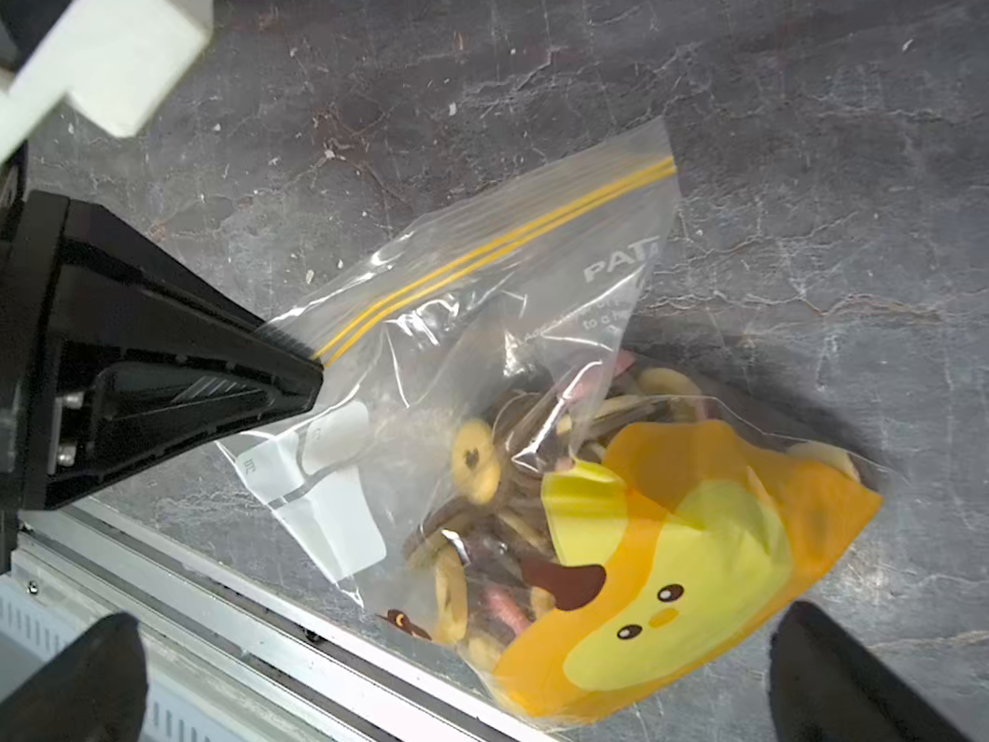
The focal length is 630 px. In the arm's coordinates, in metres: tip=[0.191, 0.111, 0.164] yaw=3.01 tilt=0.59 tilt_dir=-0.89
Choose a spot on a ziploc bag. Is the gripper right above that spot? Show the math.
Ziploc bag: at (552, 504)
Going straight down, the gripper lands at: (574, 500)
Offset right in the picture ~ -0.005 m
Offset up in the picture ~ -0.002 m
Picture right, in the arm's axes = (cos(yaw), sin(yaw)) = (cos(3.01), sin(3.01)) = (-0.991, 0.131)
Picture up, in the arm's axes = (-sin(yaw), cos(yaw)) = (-0.131, -0.991)
Move = offset right * picture right + offset up * picture up = -0.005 * (-0.991, 0.131) + (-0.002) * (-0.131, -0.991) = (0.005, 0.001) m
Goal = tip + move = (0.191, 0.111) + (0.005, 0.001) = (0.196, 0.112) m
Length of the move = sqrt(0.005**2 + 0.001**2) = 0.005 m
Lined up (within 0.02 m)? 0.005 < 0.02, so yes
